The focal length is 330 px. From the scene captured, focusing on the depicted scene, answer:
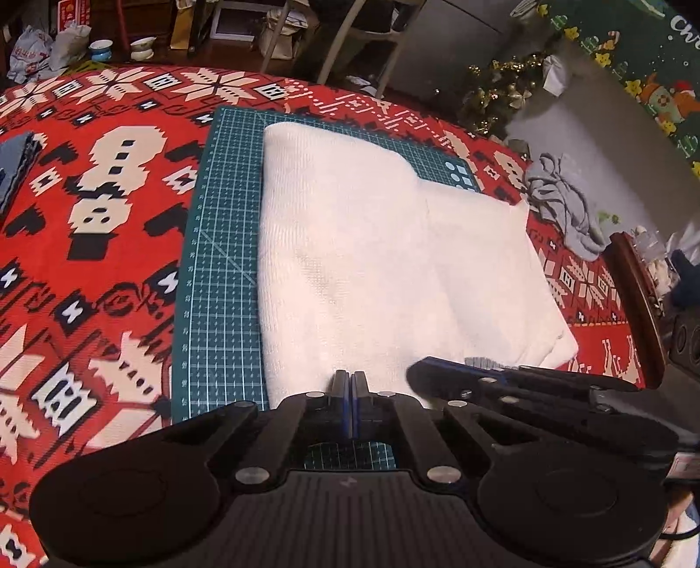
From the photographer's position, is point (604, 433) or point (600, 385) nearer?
point (604, 433)

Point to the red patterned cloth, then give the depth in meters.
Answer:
(88, 210), 0.167 meters

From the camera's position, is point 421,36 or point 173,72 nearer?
point 173,72

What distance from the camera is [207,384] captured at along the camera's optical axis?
0.159 m

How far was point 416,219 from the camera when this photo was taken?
0.231 m

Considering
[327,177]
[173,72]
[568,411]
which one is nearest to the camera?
[568,411]

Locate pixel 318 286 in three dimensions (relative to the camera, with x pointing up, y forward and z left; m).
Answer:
(0.010, 0.180, 0.017)

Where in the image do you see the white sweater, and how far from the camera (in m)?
(372, 262), 0.199 m

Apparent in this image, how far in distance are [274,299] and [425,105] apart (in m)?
1.770

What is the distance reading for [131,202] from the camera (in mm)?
184

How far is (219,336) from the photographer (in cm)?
17.3

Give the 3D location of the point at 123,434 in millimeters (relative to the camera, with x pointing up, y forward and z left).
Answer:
(-68, 130, 118)

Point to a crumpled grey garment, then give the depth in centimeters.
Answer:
(565, 206), 39.0 centimeters

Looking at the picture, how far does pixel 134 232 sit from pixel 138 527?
0.640ft

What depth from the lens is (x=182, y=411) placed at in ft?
0.483

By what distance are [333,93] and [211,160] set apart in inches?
8.04

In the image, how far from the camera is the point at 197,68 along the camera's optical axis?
0.273 metres

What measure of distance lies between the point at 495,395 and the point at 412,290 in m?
0.091

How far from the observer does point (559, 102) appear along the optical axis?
1.013 meters

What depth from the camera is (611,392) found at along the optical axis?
0.138m

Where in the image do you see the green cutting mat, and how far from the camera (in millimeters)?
(219, 271), 189 millimeters
